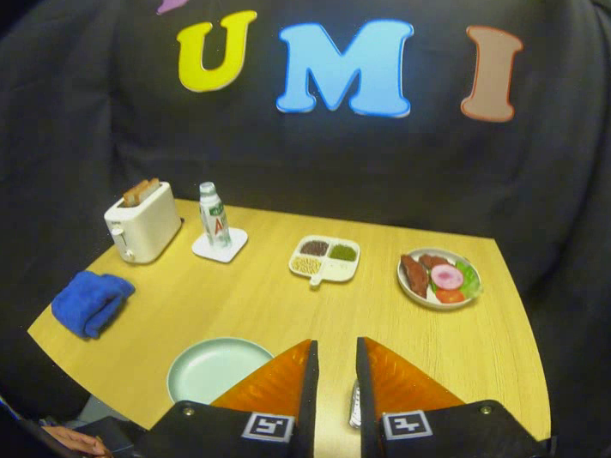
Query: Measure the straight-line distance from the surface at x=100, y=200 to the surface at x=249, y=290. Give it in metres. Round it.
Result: 1.05 metres
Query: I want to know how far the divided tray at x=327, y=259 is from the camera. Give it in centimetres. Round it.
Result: 68 centimetres
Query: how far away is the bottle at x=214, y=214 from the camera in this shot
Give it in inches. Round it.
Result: 27 inches
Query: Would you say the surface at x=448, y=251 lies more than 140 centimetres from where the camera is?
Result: no
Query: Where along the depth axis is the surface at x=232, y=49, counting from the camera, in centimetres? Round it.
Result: 67 centimetres
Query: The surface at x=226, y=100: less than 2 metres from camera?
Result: yes
